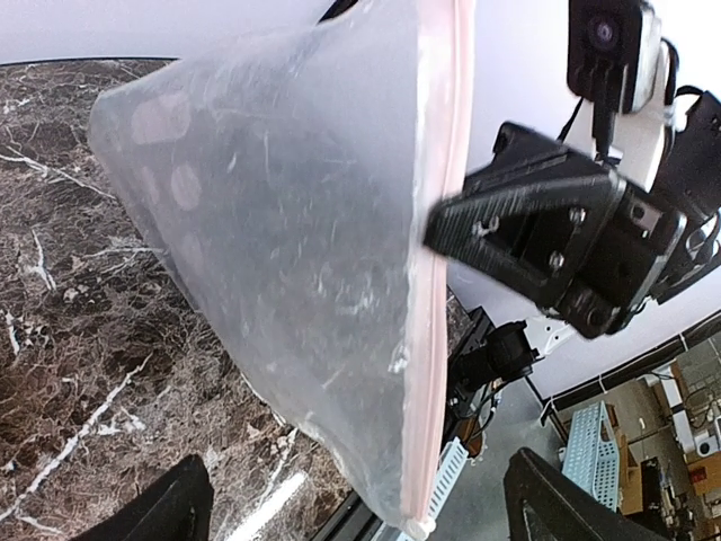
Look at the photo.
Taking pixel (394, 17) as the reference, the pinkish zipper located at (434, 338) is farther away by 4.8 cm.
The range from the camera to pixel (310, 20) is 74.9 cm.
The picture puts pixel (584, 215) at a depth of 13.1 cm.
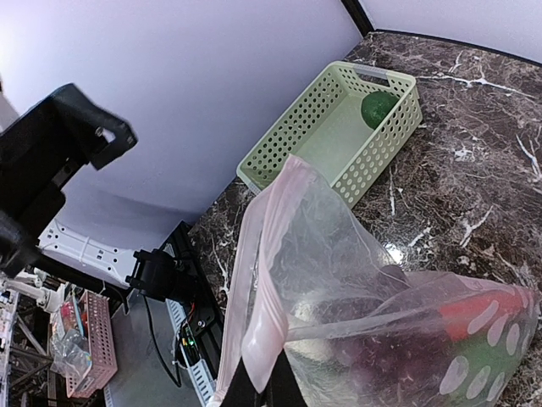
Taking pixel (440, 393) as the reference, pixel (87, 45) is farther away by 22.9 cm.
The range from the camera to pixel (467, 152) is 34.7 cm.
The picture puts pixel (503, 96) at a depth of 33.2 cm.
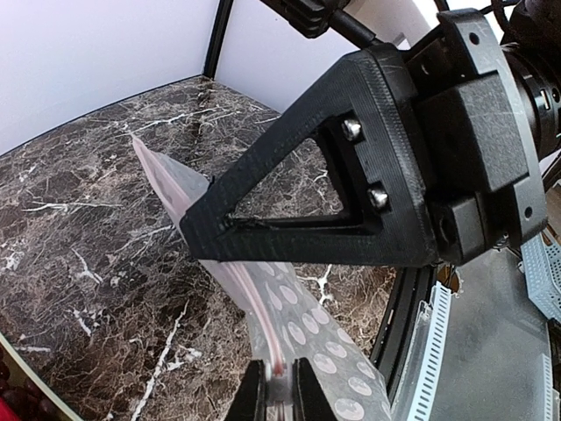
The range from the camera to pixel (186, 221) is 10.4 cm.
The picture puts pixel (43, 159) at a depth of 43.1 cm.
